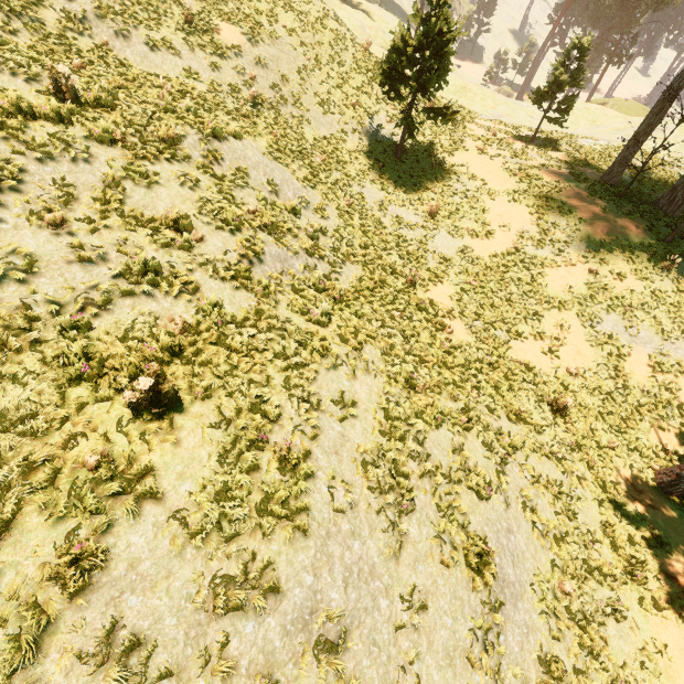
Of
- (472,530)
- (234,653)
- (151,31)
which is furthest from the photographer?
(151,31)

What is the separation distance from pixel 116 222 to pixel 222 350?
396 cm

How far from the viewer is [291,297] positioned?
30.9 feet

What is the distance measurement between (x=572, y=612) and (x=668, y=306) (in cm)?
1431

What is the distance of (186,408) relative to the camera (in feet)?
18.7

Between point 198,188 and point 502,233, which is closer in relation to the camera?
point 198,188

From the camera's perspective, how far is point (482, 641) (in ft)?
21.3

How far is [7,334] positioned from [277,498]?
15.4ft

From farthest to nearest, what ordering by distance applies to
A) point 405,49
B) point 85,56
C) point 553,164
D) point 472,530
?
point 553,164, point 405,49, point 85,56, point 472,530

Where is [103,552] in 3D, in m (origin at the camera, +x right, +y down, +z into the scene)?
(-2.75, 2.42, 4.14)

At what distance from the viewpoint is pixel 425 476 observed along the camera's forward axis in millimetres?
7559

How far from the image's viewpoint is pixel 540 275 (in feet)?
54.2

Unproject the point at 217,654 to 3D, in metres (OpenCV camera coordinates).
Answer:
(-1.49, 3.75, 4.31)

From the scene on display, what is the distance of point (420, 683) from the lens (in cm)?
558

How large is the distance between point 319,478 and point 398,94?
20957 millimetres

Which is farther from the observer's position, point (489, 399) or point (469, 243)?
point (469, 243)

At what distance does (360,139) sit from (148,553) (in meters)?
22.5

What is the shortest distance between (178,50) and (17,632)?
19.1 m

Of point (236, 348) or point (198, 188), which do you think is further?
point (198, 188)

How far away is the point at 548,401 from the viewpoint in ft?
42.0

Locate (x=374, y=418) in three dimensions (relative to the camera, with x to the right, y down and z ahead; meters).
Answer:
(0.73, 1.69, 7.82)

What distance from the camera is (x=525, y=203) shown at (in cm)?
1915

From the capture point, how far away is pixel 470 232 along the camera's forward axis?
18.0 metres
